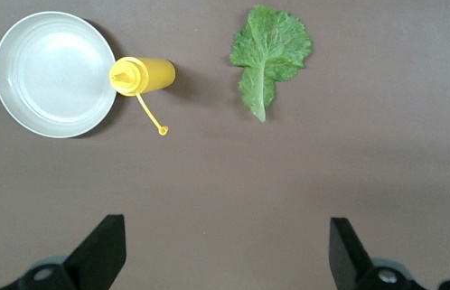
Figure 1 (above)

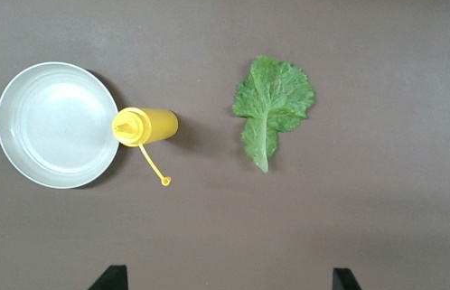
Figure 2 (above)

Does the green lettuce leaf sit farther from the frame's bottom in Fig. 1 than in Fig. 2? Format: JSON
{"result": "yes"}
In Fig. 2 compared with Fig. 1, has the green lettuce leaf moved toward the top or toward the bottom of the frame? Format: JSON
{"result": "toward the bottom"}
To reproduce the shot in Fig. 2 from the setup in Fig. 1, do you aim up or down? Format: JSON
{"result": "up"}
